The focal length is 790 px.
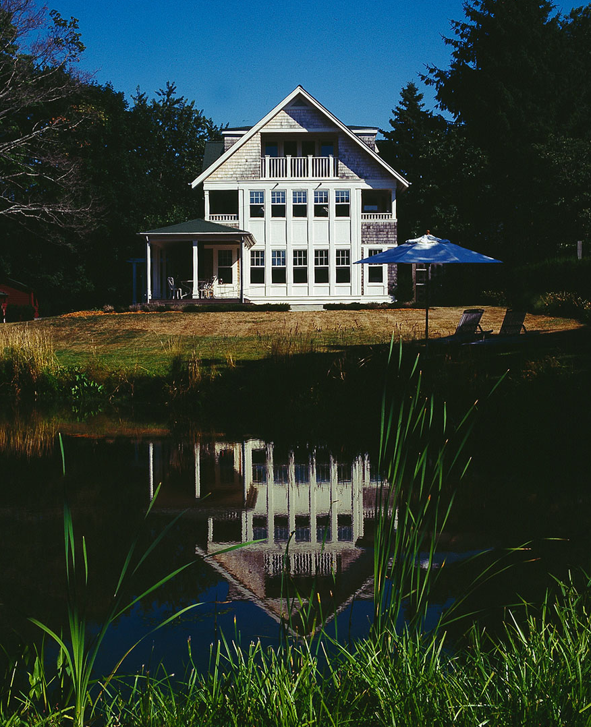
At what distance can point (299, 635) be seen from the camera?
3.43 m

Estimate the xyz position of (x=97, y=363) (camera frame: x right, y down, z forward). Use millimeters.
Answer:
(-3833, 6, 15263)

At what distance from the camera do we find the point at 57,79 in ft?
104

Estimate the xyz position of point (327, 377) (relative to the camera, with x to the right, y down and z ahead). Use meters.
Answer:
(0.50, 0.22, 12.37)

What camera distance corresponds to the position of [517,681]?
2834 millimetres

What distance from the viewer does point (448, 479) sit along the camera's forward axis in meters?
7.52

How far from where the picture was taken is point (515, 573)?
16.0 ft

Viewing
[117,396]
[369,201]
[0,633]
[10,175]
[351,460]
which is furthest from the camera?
[369,201]

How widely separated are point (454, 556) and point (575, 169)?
3186cm

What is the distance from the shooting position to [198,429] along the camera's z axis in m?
11.2

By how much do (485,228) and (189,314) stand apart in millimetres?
17755

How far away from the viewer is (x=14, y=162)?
105 ft

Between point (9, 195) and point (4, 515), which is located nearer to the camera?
point (4, 515)

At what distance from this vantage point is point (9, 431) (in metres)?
10.8

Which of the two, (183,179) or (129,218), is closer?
(129,218)

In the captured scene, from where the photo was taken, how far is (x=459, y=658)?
3557mm

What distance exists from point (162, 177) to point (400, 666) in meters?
59.6

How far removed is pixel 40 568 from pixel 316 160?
3179cm

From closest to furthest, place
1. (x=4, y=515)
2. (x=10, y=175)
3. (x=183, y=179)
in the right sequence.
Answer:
(x=4, y=515) < (x=10, y=175) < (x=183, y=179)

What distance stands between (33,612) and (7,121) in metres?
33.0

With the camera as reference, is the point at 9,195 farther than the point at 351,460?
Yes

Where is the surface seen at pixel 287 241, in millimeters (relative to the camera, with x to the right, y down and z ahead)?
(-374, -5429, 35029)

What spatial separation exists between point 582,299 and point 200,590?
20.7 meters
